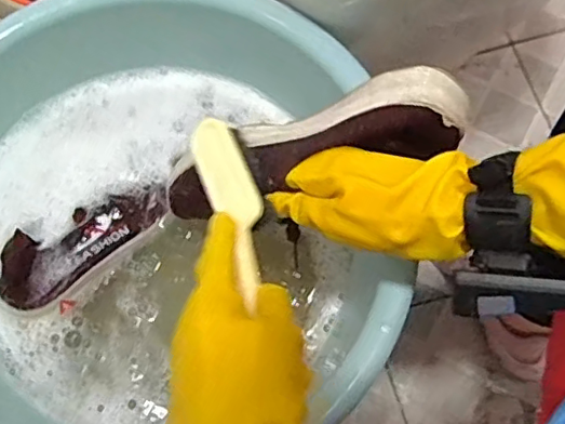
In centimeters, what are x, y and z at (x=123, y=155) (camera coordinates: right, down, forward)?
(-15.8, -5.6, 61.1)

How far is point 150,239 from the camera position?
59.5 centimetres

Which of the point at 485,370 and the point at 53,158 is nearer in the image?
the point at 53,158

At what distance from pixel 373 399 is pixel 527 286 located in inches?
15.77

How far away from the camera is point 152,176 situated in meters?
0.609

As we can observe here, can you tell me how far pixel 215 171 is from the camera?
45.2 cm

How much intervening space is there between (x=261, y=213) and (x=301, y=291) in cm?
17.8

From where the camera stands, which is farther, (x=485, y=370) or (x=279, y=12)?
(x=485, y=370)

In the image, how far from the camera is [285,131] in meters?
0.480

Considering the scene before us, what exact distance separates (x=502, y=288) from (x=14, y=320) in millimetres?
419

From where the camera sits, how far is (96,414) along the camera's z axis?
0.542 m

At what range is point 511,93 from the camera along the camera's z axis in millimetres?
882

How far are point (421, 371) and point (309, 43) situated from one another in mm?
416

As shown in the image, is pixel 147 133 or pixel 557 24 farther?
pixel 557 24

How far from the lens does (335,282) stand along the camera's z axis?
22.98 inches

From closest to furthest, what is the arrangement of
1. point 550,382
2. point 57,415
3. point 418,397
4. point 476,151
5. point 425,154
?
point 425,154
point 57,415
point 550,382
point 418,397
point 476,151

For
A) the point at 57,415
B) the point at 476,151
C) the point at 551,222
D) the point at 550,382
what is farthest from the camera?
the point at 476,151

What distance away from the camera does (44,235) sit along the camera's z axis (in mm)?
582

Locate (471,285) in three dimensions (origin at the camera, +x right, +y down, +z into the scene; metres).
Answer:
(0.115, 0.045, 0.398)

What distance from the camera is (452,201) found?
0.381m

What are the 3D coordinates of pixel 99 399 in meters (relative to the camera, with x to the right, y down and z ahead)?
(-0.163, 0.167, 0.546)

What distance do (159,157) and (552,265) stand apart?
0.371 meters

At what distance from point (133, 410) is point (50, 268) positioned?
0.496 ft
